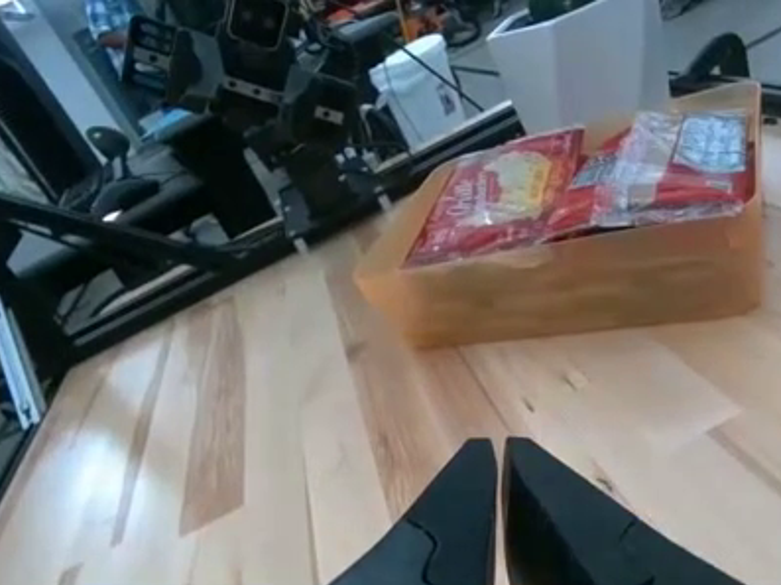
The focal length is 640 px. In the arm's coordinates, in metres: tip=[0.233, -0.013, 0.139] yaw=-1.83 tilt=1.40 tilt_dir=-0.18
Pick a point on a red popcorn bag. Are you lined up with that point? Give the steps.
Red popcorn bag: pixel (506, 184)
Where the gripper would land if lowered vertically: below the image
Error right in the image ≈ 0.015 m
Error up in the image ≈ 0.345 m
Image right, in the arm's axes = (cos(yaw), sin(yaw)) = (cos(-1.83), sin(-1.83)) = (-0.256, -0.967)
Image up, in the arm's axes = (-sin(yaw), cos(yaw)) = (0.967, -0.256)
Move = error right × image right + error up × image up = 0.015 × (-0.256, -0.967) + 0.345 × (0.967, -0.256) = (0.330, -0.103) m
Target = tip + move = (0.233, -0.013) + (0.330, -0.103) = (0.563, -0.116) m
Distance to move = √(0.330² + (-0.103)²) = 0.346 m
Lined up (within 0.02 m)? 0.346 ≥ 0.02, so no
